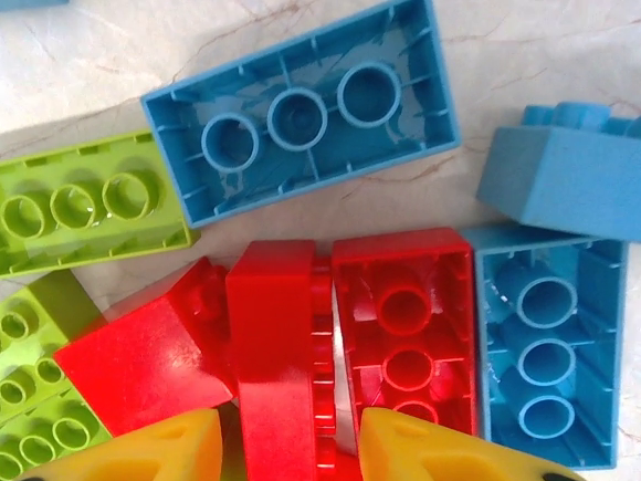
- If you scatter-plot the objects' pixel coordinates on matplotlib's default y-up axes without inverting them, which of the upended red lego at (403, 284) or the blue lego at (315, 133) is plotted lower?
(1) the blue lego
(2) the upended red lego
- 1
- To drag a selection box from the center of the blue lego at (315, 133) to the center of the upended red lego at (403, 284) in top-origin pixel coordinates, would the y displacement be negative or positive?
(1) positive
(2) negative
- 1
